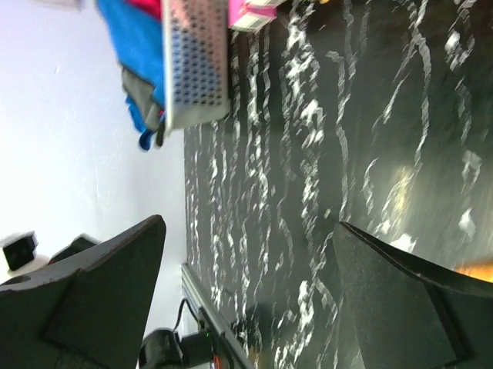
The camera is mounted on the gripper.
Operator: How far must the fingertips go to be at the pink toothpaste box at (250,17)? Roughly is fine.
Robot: 23 cm.
